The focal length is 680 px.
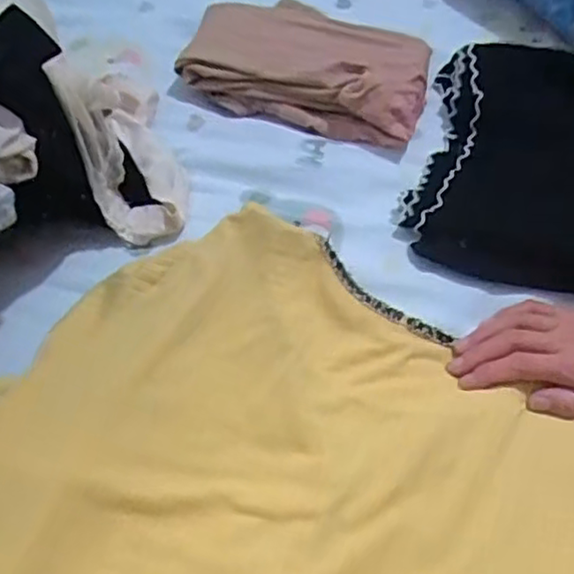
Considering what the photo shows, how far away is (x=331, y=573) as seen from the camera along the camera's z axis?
423mm

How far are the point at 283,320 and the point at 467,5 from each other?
1.703ft

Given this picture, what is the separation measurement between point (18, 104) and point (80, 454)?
238 millimetres

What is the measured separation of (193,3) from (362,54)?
0.27 metres

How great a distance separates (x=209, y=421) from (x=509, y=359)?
234mm

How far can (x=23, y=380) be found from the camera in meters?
0.48

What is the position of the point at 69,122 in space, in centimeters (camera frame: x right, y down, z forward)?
(-16.4, -12.4, 52.4)

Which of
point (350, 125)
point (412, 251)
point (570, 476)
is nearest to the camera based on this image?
point (570, 476)

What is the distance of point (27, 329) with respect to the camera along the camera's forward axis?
54.7 centimetres

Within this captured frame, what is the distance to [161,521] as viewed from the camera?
44.5 cm

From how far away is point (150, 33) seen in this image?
75.5 centimetres

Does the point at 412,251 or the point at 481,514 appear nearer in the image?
the point at 481,514

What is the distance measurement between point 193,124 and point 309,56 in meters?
0.14

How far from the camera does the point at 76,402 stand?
477 millimetres

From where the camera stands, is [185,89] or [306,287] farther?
[185,89]

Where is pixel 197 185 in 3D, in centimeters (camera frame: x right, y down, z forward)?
(-8.3, -9.5, 64.1)

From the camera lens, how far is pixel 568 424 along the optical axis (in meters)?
0.51

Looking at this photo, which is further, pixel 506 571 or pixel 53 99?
pixel 53 99

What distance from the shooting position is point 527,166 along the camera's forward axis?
696 millimetres

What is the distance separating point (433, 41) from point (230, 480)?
664mm

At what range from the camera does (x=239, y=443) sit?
1.594 feet

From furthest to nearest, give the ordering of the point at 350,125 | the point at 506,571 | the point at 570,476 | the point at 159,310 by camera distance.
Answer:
the point at 350,125
the point at 159,310
the point at 570,476
the point at 506,571

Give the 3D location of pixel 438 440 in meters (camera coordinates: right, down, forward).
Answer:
(0.110, 0.112, 0.491)
